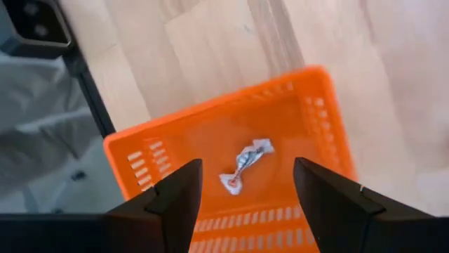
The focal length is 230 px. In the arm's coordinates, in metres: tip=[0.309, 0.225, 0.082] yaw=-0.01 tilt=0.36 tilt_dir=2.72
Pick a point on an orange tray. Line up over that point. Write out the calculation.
Orange tray: pixel (283, 109)
Where the gripper would land: (271, 131)
Offset right in the picture ≈ 0.008 m
Offset up in the picture ≈ 0.017 m
Picture right, in the arm's axes = (cos(yaw), sin(yaw)) = (cos(-0.01), sin(-0.01)) = (1.000, -0.010)
Picture up, in the arm's axes = (-sin(yaw), cos(yaw)) = (0.010, 1.000)
Move = offset right · picture right + offset up · picture up = 0.008 · (1.000, -0.010) + 0.017 · (0.010, 1.000) = (0.008, 0.017) m
Goal = tip + move = (0.309, 0.225) + (0.008, 0.017) = (0.317, 0.242) m
Length of the move = √(0.008² + 0.017²) = 0.019 m
Lined up before the move (within 0.02 m)? 0.019 < 0.02, so yes
